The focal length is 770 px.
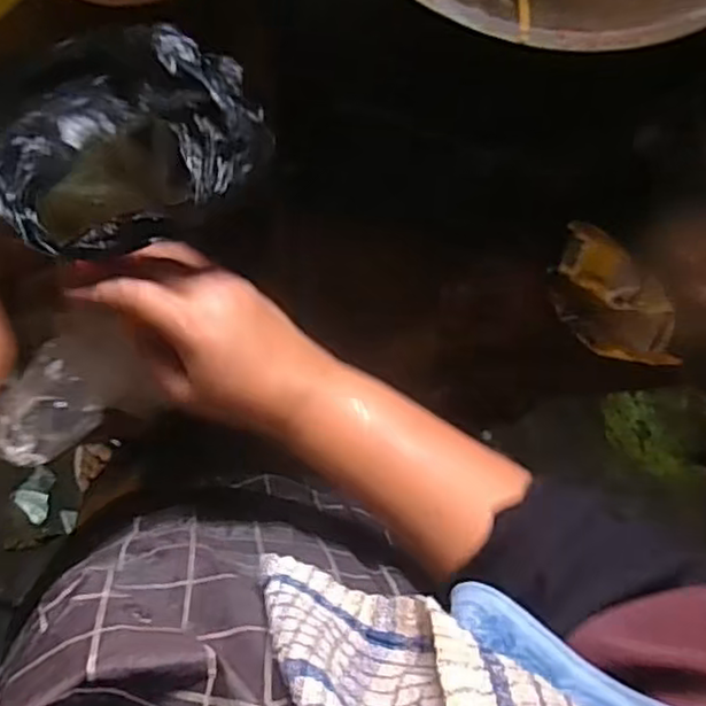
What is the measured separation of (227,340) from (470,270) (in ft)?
1.024

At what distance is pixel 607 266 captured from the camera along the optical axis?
0.636 metres

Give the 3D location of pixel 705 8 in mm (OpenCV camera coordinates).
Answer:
(191, -189, 453)

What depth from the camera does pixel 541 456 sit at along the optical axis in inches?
52.21

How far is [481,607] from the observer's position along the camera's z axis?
305 millimetres

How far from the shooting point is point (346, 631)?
0.275m

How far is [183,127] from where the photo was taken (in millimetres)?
371

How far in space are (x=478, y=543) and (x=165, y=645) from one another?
0.570 feet

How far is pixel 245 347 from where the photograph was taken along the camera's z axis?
1.251ft

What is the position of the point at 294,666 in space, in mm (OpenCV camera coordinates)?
(-19, 97, 233)

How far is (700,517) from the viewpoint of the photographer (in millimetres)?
1299

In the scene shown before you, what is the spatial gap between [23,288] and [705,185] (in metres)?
0.520

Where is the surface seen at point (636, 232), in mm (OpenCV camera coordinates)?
(218, -93, 636)

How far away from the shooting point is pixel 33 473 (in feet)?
3.841

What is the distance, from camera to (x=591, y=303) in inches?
25.46
